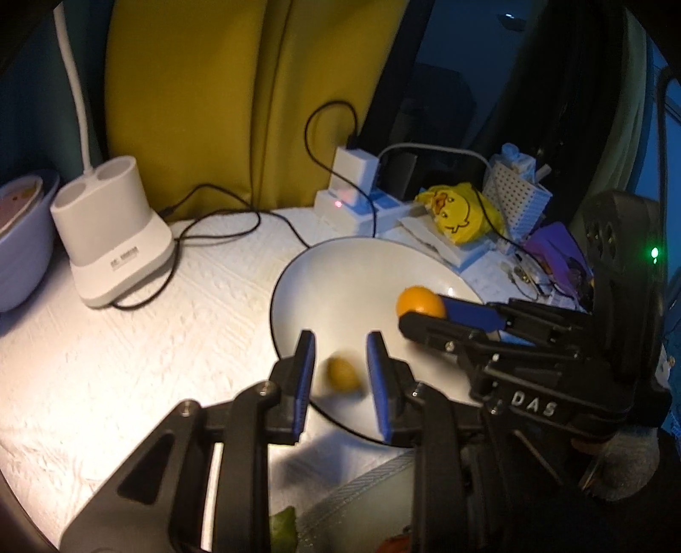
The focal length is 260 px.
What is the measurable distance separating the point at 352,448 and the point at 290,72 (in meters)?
0.29

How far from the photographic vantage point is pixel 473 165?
0.43 metres

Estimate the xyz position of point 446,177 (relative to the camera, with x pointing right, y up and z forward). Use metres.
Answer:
(0.152, 0.137, 0.328)

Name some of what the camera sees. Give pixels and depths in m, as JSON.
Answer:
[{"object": "white basket", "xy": [517, 196], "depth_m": 0.336}, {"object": "orange", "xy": [419, 301], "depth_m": 0.164}, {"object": "white plate", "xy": [341, 277], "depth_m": 0.214}, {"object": "small yellow fruit", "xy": [341, 373], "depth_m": 0.141}]

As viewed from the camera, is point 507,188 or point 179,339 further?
point 507,188

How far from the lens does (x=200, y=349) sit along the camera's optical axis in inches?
5.86

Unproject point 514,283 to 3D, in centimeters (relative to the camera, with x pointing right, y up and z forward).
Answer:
(23.9, -1.3, 29.6)

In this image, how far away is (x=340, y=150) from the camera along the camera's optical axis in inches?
10.23

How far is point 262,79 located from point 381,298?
0.22 metres

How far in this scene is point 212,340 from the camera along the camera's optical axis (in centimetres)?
15.6

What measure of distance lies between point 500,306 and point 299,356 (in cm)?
14.3

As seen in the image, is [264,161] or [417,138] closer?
[264,161]

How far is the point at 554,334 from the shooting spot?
4.86 inches

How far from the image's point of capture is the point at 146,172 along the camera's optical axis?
18.3 cm

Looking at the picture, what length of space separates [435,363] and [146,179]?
30.3cm

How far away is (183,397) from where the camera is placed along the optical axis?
0.399ft

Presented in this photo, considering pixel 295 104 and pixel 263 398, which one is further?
pixel 295 104

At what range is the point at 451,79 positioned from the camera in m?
0.36
